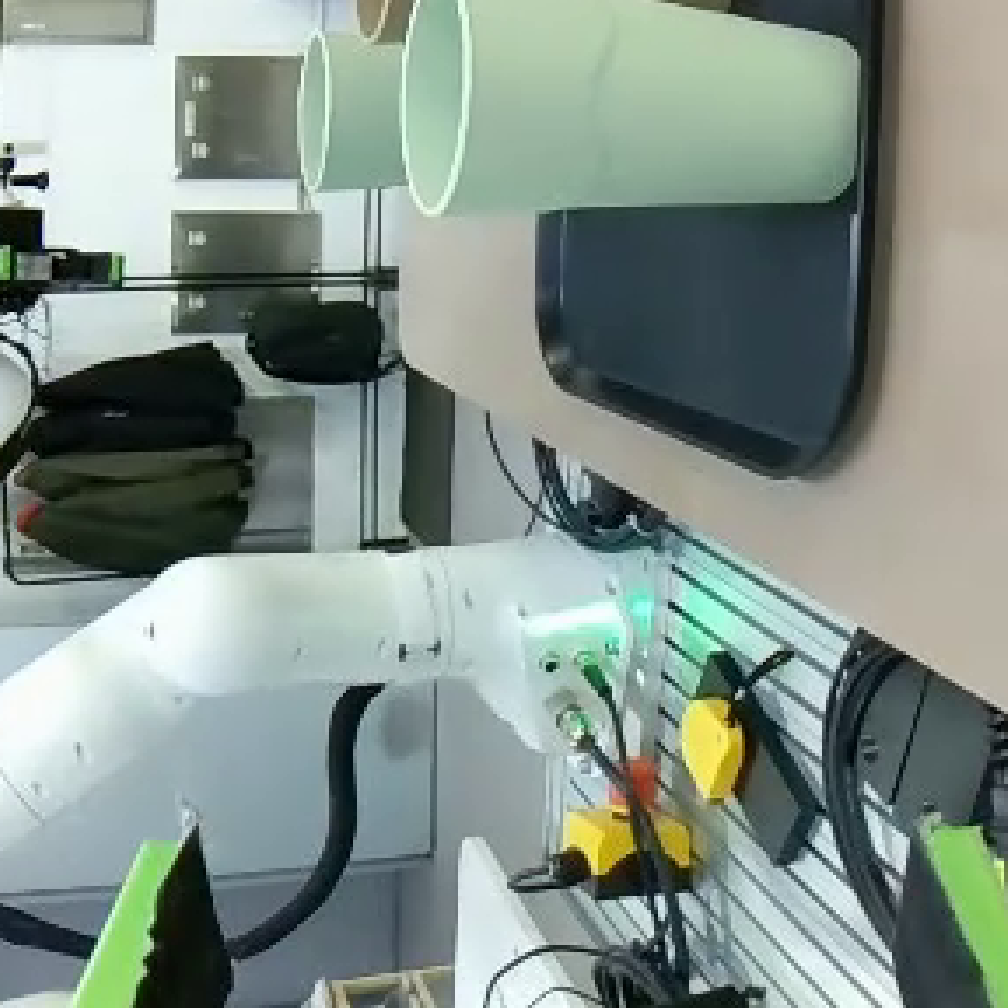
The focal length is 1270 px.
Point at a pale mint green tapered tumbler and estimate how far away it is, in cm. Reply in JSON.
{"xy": [547, 92], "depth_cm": 39.0}
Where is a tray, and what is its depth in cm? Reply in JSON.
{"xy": [726, 344], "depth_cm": 56.5}
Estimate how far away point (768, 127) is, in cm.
42.5
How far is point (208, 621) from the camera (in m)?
0.878
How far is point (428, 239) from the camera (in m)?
1.037
